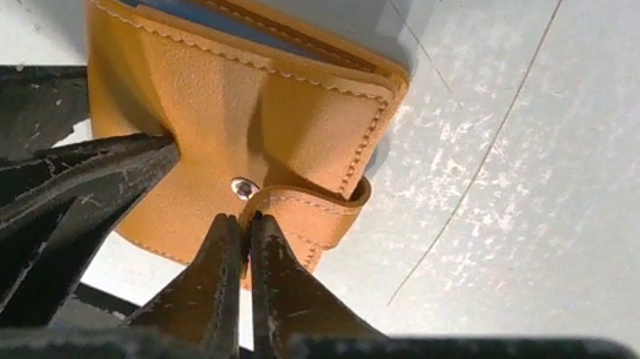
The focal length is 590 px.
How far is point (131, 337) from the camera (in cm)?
3.5
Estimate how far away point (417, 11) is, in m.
0.12
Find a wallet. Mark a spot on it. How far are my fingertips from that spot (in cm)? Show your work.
Where the fingertips would meet: at (247, 226), depth ≈ 14.9 cm
Wallet: at (271, 99), depth ≈ 13.2 cm
Ahead = object depth - fingertip depth = 13.2 - 14.9 = -1.7 cm
Right of the fingertips ≈ 0.5 cm
Down from the fingertips ≈ -3.0 cm
Straight-line distance = √(ahead² + right² + down²) = √((-1.7)² + 0.5² + (-3.0)²) = 3.5 cm
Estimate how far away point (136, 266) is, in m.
0.27
